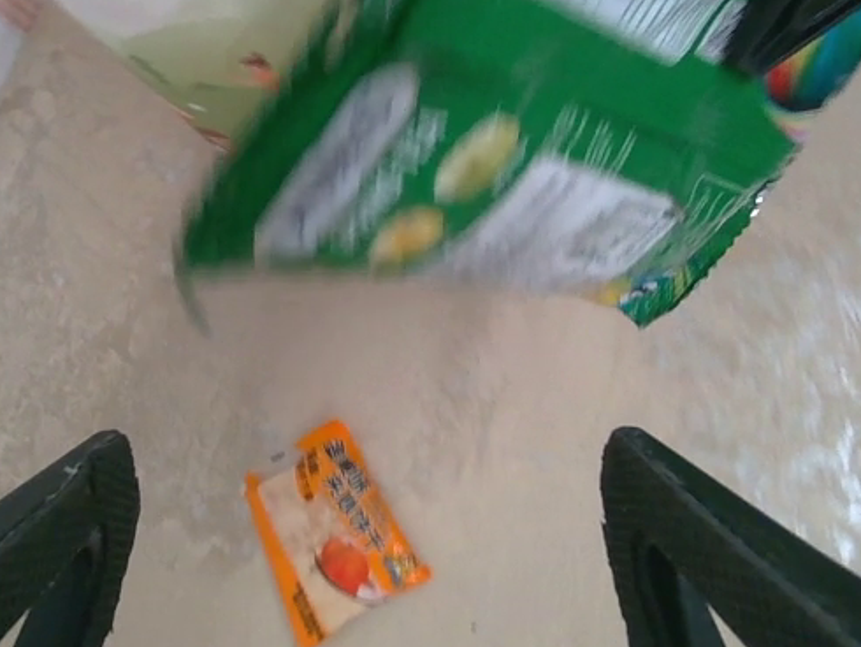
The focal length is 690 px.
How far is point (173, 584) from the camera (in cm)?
39.9
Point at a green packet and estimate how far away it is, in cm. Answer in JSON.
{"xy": [513, 111], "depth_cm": 11.8}
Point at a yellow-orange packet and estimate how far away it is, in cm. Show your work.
Pixel: (341, 556)
Endpoints: (284, 470), (367, 611)
Size in the image = √((367 − 284)² + (611 − 470)²) = 164 px
Actual size ≈ 8.3 cm
Distance = focal length × actual size ÷ size in the image = 690 × 8.3 ÷ 164 = 34.9 cm
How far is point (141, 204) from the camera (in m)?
0.514
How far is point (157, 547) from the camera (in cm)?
41.1
